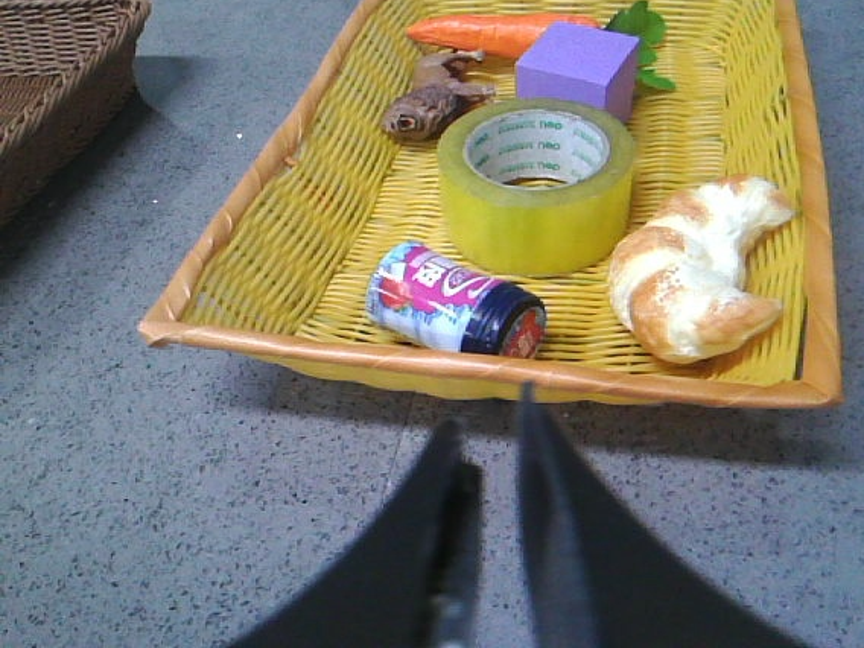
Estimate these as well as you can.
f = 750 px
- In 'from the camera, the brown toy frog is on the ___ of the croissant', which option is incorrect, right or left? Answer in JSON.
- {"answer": "right"}
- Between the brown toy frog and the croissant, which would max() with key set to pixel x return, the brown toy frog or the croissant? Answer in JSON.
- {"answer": "the croissant"}
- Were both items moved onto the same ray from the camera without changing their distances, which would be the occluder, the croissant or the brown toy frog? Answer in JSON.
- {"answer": "the croissant"}
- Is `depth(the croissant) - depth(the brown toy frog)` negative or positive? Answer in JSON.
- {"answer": "negative"}
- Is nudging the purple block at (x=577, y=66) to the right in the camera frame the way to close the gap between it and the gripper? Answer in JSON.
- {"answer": "no"}
